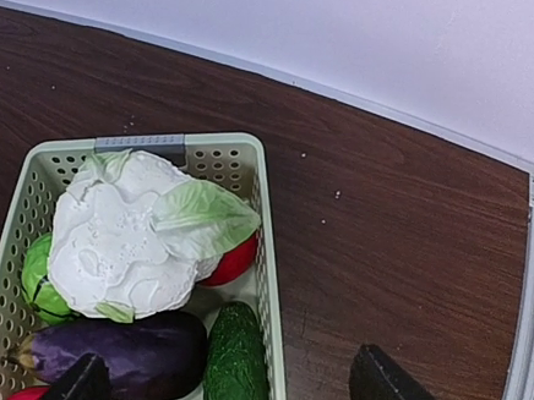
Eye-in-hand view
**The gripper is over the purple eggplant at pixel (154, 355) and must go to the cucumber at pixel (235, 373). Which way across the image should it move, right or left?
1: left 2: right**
2

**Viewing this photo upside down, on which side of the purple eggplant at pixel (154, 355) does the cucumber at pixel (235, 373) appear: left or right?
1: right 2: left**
2

